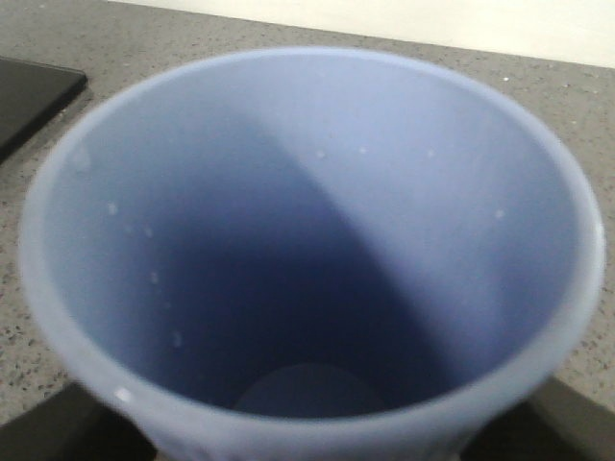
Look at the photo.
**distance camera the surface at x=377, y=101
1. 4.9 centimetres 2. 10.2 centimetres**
2. 10.2 centimetres

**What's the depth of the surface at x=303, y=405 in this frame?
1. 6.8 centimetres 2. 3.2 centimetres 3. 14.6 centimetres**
3. 14.6 centimetres

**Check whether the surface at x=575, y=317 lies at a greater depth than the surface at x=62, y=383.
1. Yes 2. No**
2. No

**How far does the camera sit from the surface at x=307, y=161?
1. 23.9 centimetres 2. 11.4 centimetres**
2. 11.4 centimetres

